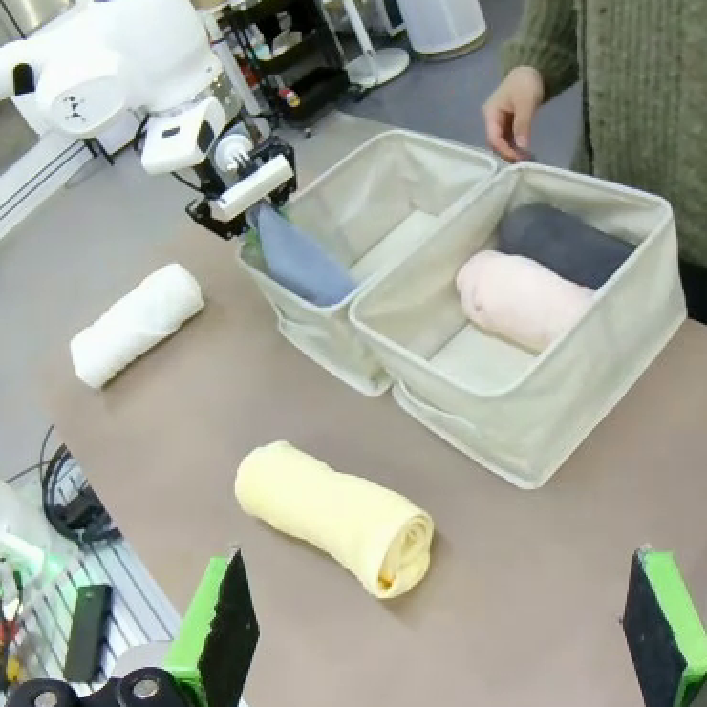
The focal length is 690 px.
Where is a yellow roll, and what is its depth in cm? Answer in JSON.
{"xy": [379, 535], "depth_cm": 57.4}
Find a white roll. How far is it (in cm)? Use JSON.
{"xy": [167, 299], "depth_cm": 95.1}
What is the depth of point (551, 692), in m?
0.529
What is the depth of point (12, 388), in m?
2.644
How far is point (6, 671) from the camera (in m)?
0.831
